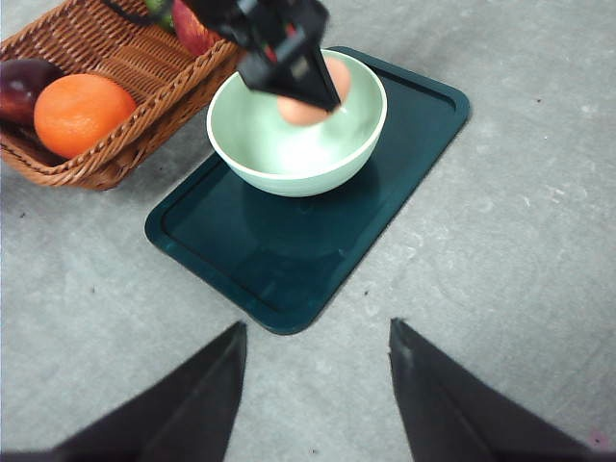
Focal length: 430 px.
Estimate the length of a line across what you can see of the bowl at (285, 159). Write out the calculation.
True size ≈ 12.7 cm
Opposite edges: (215, 148), (386, 105)
Size in pixels = sqrt((386 - 215)^2 + (148 - 105)^2) = 176 px
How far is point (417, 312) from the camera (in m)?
0.299
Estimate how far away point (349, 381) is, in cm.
28.0
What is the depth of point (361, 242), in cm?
32.4
